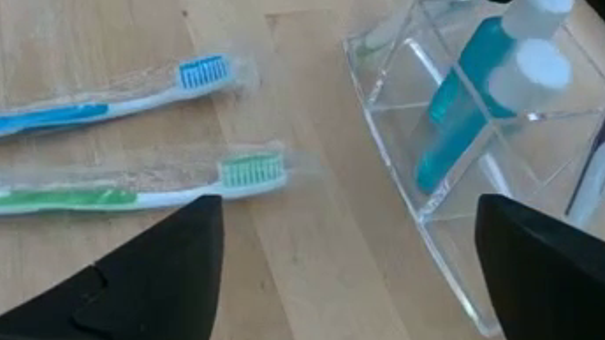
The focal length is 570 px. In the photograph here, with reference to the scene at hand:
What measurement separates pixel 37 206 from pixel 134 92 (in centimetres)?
7.5

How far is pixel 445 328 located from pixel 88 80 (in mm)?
200

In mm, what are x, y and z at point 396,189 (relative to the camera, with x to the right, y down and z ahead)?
(46, 9, 280)

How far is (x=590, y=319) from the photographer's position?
7.4 cm

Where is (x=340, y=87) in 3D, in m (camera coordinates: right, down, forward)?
(0.020, -0.046, 0.309)

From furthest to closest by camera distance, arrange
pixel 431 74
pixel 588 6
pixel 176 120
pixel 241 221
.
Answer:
pixel 588 6 > pixel 431 74 > pixel 176 120 > pixel 241 221

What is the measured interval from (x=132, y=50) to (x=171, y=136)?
2.31 inches

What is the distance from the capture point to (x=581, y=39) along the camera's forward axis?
386 mm

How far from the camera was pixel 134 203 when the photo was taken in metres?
0.241

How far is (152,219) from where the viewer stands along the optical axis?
242 mm

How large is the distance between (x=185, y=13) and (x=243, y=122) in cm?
8.1

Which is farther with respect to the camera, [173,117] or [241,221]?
[173,117]

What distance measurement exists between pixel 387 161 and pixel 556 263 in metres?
0.209

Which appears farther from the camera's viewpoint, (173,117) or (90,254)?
(173,117)

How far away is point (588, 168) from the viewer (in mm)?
222

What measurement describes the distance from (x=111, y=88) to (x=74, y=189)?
59 millimetres

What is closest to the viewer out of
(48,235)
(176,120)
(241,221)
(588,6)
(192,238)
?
(192,238)

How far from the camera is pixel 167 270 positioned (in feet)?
0.247

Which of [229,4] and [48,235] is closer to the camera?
[48,235]

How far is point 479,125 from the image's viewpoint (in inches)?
9.02

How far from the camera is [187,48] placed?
11.78 inches

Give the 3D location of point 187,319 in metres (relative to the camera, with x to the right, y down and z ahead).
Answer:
(-0.017, 0.021, 0.084)

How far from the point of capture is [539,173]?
0.309m
